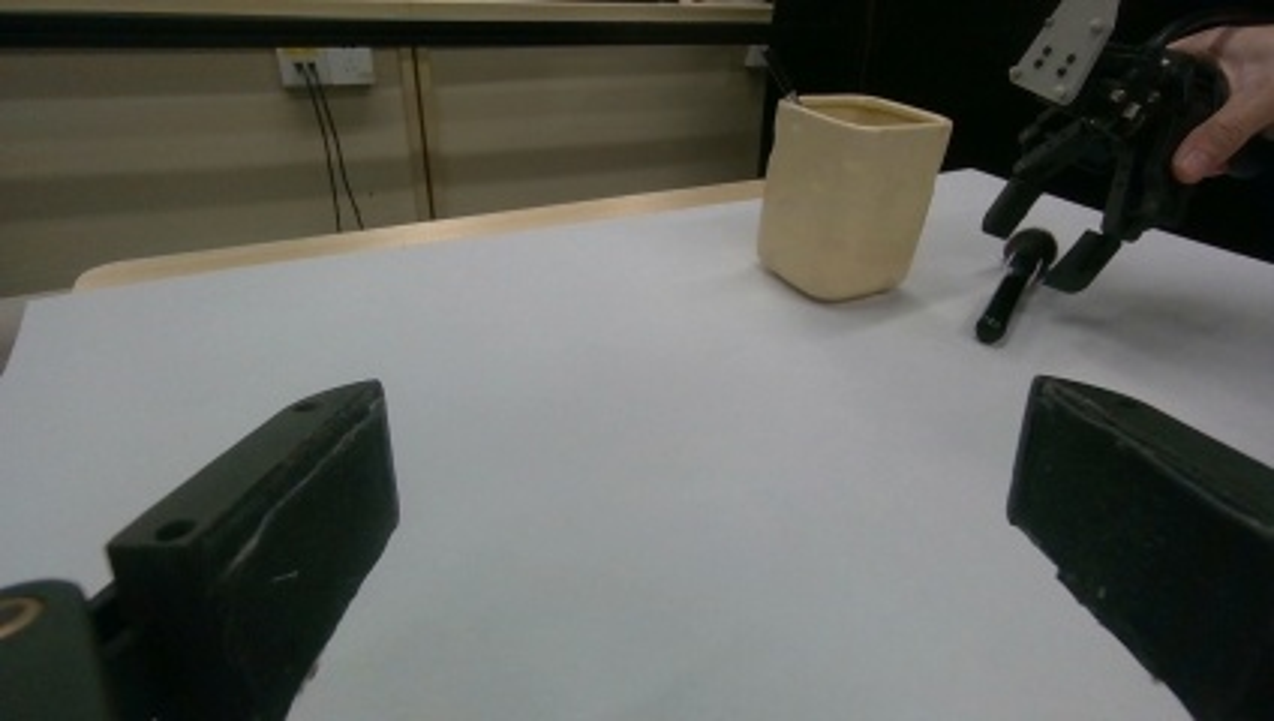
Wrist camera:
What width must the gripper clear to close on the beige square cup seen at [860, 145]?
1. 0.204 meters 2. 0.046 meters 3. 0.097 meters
3
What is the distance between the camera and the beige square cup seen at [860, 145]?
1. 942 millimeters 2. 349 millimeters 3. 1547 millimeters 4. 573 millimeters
2
